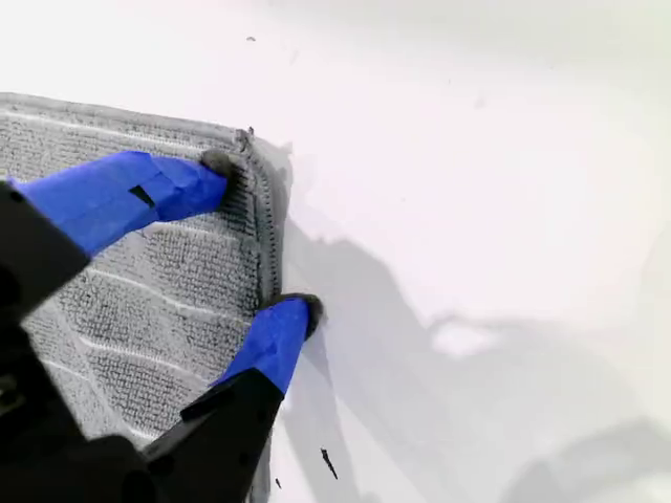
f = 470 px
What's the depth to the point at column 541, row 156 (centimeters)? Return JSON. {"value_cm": 11}
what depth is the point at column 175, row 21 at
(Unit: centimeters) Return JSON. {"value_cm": 14}
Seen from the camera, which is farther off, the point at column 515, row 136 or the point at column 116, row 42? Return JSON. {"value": "point at column 116, row 42"}
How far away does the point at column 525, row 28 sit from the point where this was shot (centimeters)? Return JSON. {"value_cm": 11}
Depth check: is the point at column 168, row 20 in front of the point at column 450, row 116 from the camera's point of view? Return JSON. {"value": false}
